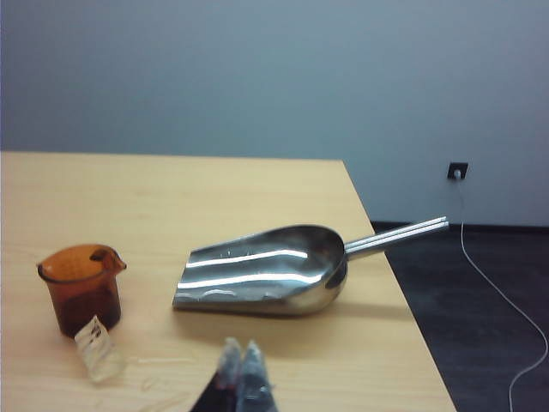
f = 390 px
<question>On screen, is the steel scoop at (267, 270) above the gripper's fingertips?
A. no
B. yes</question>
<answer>B. yes</answer>
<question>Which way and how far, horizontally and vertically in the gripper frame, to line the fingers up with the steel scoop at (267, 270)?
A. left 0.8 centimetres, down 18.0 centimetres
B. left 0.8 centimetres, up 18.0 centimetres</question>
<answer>A. left 0.8 centimetres, down 18.0 centimetres</answer>
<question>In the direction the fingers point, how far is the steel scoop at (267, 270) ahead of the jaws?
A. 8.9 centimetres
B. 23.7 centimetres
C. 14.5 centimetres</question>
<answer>B. 23.7 centimetres</answer>
